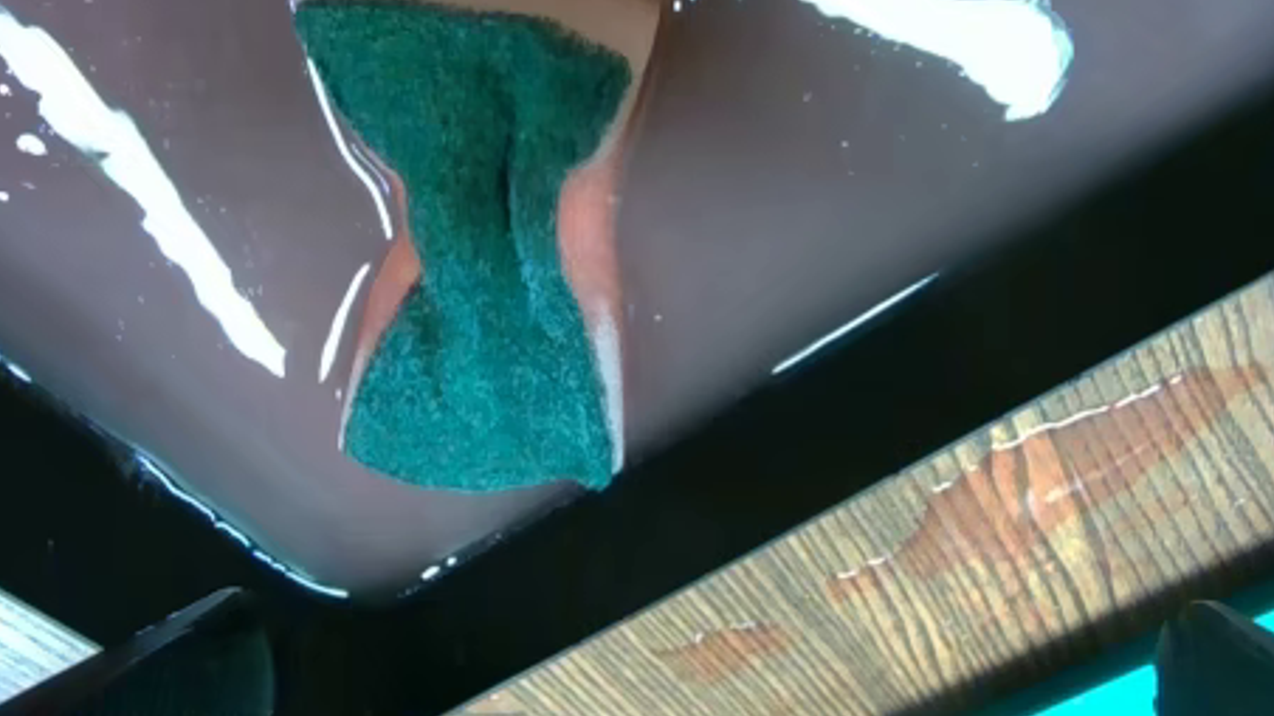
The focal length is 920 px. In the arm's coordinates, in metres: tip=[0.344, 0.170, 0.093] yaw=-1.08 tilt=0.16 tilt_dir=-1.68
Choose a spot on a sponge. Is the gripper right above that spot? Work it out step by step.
Sponge: at (483, 94)
Going straight down, the gripper lands at: (647, 240)
Error right in the image ≈ -0.023 m
Error up in the image ≈ 0.040 m
Image right, in the arm's axes = (cos(yaw), sin(yaw)) = (cos(-1.08), sin(-1.08)) = (0.471, -0.882)
Image up, in the arm's axes = (-sin(yaw), cos(yaw)) = (0.882, 0.471)
Move = error right × image right + error up × image up = -0.023 × (0.471, -0.882) + 0.040 × (0.882, 0.471) = (0.024, 0.039) m
New position = tip + move = (0.344, 0.170) + (0.024, 0.039) = (0.368, 0.209) m
Length of the move = √(0.024² + 0.039²) = 0.046 m
Lined up (within 0.02 m)? 0.046 ≥ 0.02, so no
